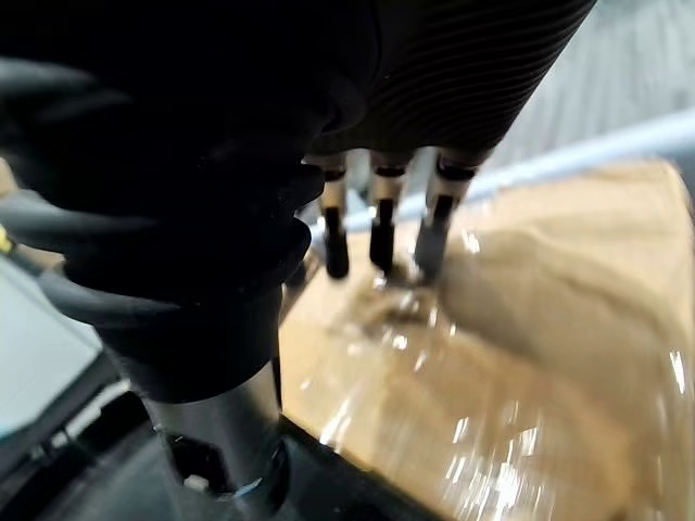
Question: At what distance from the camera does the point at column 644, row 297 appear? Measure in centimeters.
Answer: The point at column 644, row 297 sits 9.2 cm from the camera.

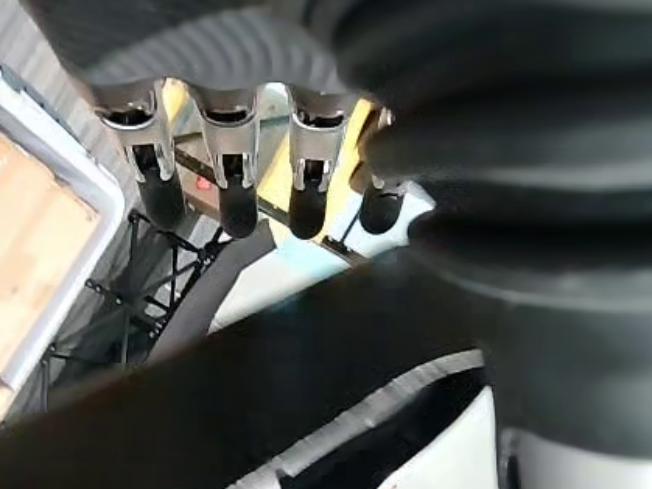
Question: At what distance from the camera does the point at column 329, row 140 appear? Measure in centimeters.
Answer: The point at column 329, row 140 sits 13.1 cm from the camera.

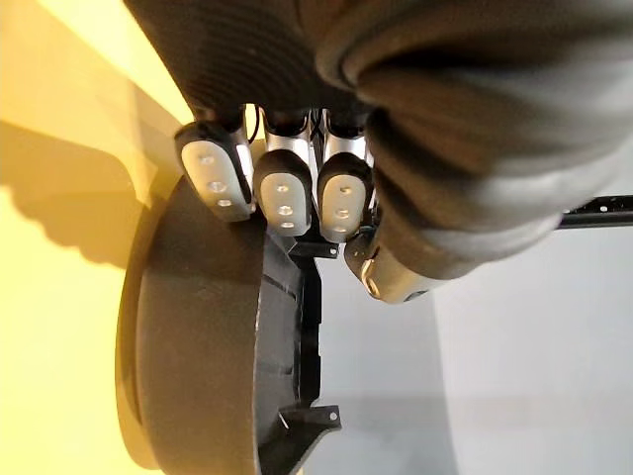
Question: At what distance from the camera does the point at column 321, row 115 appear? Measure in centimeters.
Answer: The point at column 321, row 115 sits 10.7 cm from the camera.

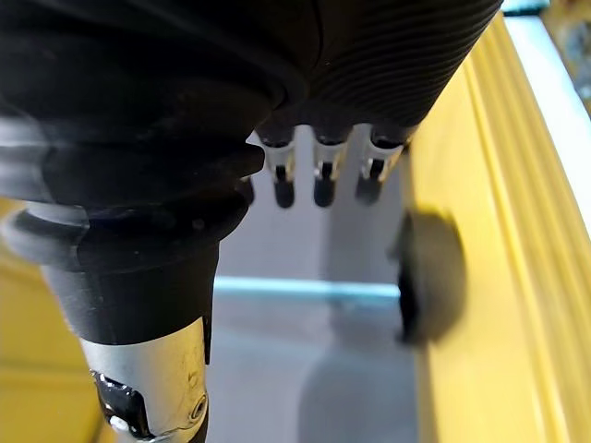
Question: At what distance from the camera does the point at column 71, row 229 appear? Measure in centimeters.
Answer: The point at column 71, row 229 sits 6.0 cm from the camera.

